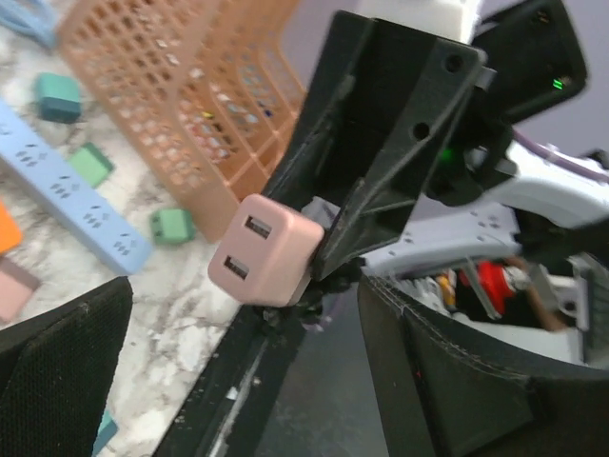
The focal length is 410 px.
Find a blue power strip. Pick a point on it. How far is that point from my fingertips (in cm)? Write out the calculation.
Where the fingertips would meet: pixel (244, 285), depth ≈ 14.9 cm
Blue power strip: pixel (29, 159), depth ≈ 39.8 cm
Ahead = object depth - fingertip depth = 39.8 - 14.9 = 24.9 cm
Right of the fingertips ≈ -22.1 cm
Down from the fingertips ≈ -9.0 cm
Distance = sqrt(ahead^2 + right^2 + down^2) = sqrt(24.9^2 + (-22.1)^2 + (-9.0)^2) = 34.5 cm
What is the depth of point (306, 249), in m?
0.17
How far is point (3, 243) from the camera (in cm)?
35.6
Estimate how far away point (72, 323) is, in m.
0.10
